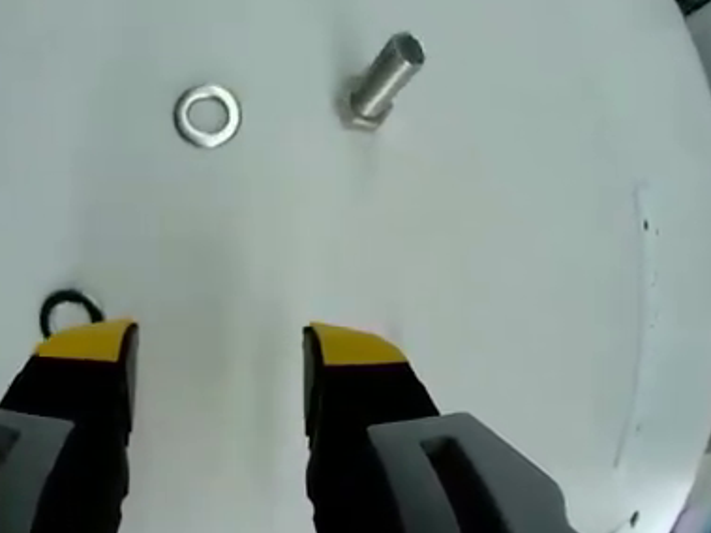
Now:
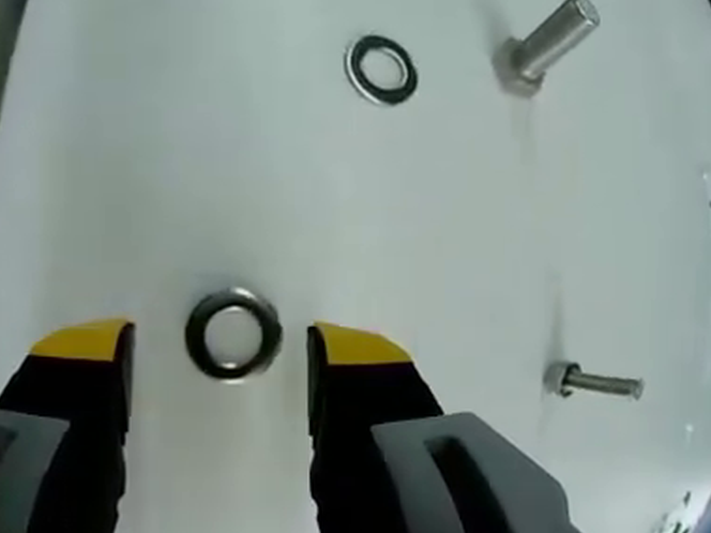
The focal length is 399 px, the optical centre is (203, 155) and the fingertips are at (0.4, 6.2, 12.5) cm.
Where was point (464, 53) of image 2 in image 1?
[300, 93]
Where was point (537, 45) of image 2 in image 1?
[366, 88]
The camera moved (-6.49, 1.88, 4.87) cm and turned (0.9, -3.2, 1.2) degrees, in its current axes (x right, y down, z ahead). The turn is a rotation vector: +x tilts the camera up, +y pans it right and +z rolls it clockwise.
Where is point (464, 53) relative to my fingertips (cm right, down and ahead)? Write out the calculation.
Same point in image 1: (300, 93)
Lens distortion: too large to triangulate
Depth ≈ 16.5 cm
Right of the camera ≈ 13.1 cm
Down from the camera ≈ -5.1 cm
From the fingertips = (right, down, depth) − fingertips = (13.1, -5.1, 16.5) − (0.4, 6.2, 12.5) = (12.7, -11.3, 4.0) cm
Is that point where the fingertips would close? no
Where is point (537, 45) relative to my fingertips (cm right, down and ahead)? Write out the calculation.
Same point in image 1: (366, 88)
Lens distortion: too large to triangulate
Depth ≈ 13.3 cm
Right of the camera ≈ 15.7 cm
Down from the camera ≈ -5.1 cm
From the fingertips = (right, down, depth) − fingertips = (15.7, -5.1, 13.3) − (0.4, 6.2, 12.5) = (15.3, -11.3, 0.8) cm
Is that point where the fingertips would close? no
